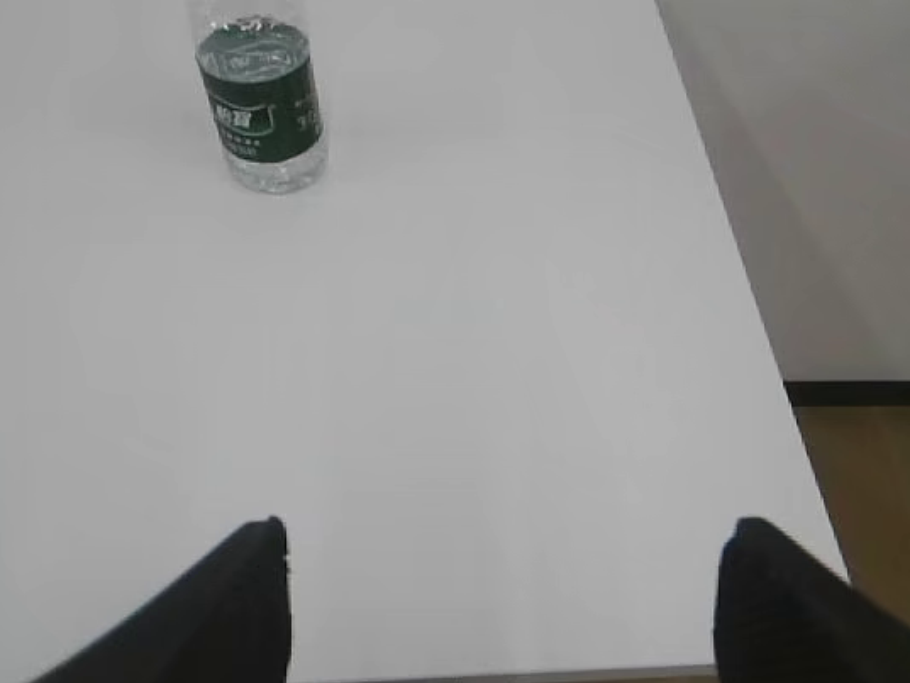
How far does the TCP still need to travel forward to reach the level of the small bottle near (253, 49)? 34.8 centimeters
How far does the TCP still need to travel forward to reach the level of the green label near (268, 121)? 36.0 centimeters
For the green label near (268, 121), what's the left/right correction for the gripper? 11.5 centimeters to the left
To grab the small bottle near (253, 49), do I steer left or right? Left
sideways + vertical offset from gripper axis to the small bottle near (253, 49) 11.5 centimeters to the left and 4.8 centimeters up
